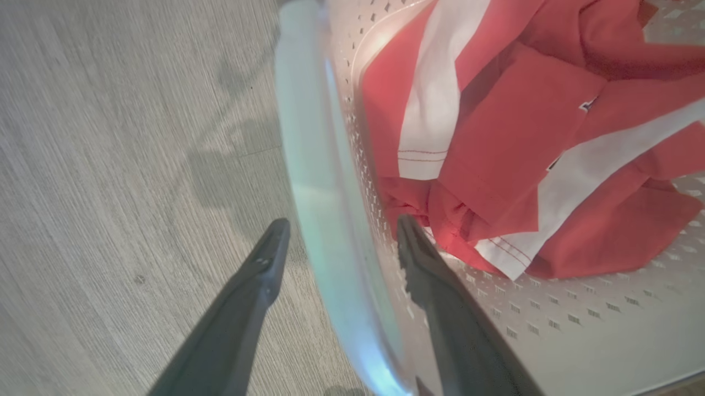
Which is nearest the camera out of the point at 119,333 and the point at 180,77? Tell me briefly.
The point at 180,77 is closer.
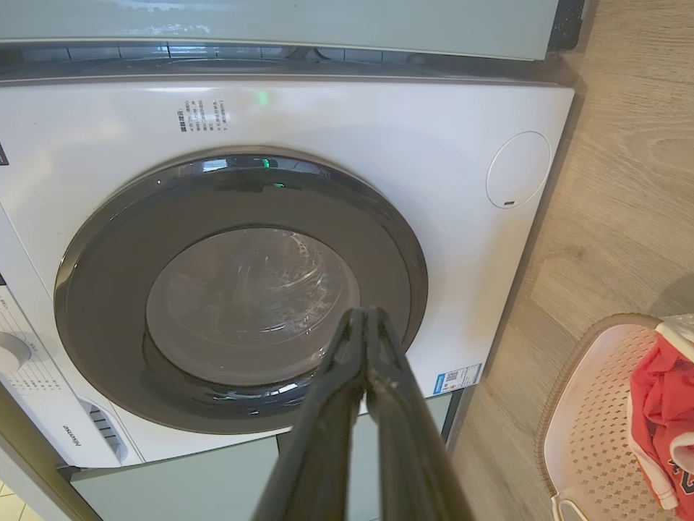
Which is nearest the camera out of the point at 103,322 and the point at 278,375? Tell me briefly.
The point at 103,322 is closer.
